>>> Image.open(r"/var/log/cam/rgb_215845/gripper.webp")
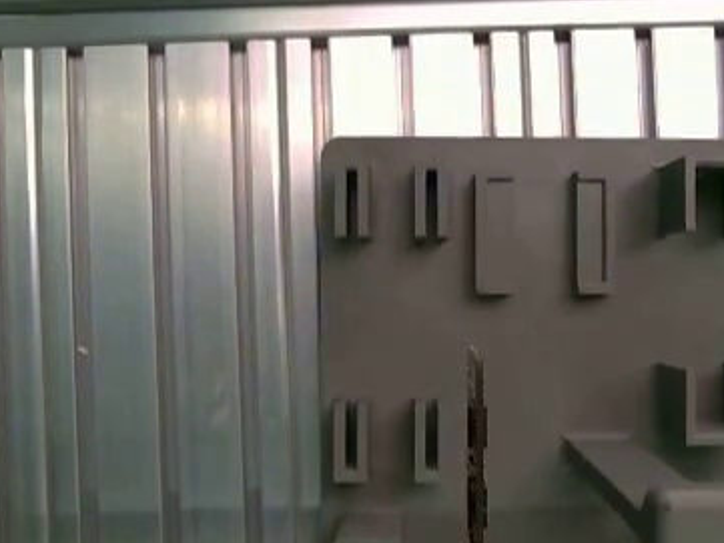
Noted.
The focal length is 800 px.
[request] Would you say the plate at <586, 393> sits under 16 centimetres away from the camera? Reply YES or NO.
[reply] NO.
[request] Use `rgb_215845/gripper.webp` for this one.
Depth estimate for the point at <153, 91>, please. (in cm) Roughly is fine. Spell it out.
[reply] Thirty-nine centimetres.
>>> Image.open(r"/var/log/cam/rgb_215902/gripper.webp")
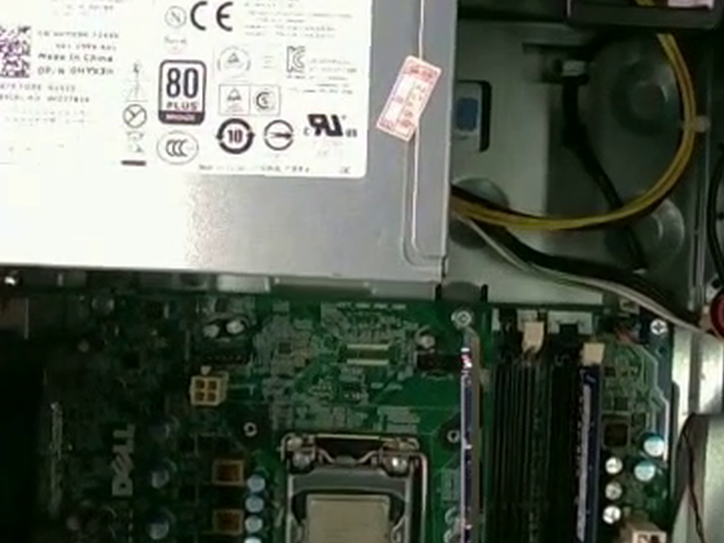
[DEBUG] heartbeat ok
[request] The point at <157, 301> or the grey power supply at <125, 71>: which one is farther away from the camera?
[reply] The point at <157, 301>.
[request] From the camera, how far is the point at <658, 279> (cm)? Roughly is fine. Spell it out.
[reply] Thirty centimetres.
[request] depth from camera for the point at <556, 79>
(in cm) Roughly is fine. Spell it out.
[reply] Thirty centimetres.
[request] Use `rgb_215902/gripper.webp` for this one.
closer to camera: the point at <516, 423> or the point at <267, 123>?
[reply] The point at <267, 123>.
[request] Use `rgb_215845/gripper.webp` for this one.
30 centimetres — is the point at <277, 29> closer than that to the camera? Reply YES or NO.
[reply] NO.
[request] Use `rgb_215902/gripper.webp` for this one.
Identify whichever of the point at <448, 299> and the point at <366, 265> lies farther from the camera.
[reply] The point at <448, 299>.
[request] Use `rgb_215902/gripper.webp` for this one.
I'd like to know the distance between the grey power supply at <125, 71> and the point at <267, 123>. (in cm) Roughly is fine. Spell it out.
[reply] Three centimetres.
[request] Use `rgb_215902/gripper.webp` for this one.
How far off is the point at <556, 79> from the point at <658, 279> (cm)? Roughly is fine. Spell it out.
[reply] Nine centimetres.
